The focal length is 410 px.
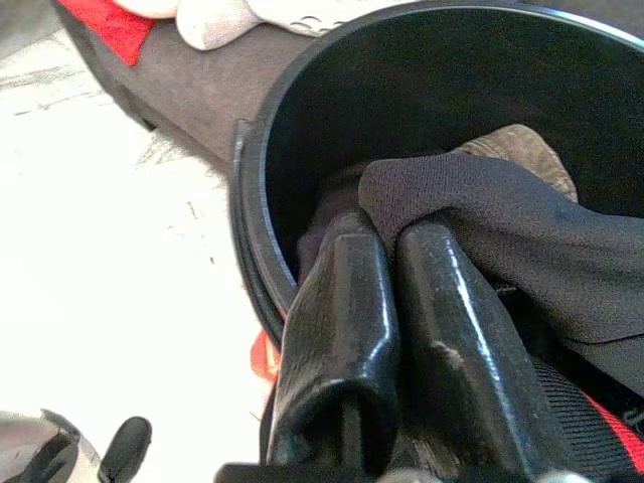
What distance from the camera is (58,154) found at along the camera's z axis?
1.10m

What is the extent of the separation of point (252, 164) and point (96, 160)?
1077 millimetres

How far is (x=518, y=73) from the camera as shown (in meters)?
0.30

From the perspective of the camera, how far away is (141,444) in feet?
2.40

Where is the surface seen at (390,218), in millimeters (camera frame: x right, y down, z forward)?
(13, -4, 79)

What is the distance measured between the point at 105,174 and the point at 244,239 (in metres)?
1.04

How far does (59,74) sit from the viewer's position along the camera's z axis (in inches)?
48.83

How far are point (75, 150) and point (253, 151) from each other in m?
1.13

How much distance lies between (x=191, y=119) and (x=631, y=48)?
67.2 centimetres

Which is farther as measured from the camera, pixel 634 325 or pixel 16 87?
pixel 16 87

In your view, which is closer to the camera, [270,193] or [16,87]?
[270,193]

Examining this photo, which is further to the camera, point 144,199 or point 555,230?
point 144,199

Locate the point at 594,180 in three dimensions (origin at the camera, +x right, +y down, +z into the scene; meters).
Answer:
(0.217, -0.046, 0.322)

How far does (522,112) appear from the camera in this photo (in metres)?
0.32

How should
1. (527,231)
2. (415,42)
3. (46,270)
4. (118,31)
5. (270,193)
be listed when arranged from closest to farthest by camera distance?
(527,231)
(270,193)
(415,42)
(118,31)
(46,270)

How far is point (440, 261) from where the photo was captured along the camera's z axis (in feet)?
0.21

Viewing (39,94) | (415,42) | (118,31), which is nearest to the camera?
(415,42)

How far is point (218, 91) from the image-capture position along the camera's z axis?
0.68 meters

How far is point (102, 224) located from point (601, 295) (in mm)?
1077

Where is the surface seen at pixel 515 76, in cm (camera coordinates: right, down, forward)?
(14.4, -11.9, 30.0)

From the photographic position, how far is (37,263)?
3.106ft

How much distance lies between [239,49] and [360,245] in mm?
693

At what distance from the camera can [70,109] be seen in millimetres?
1175
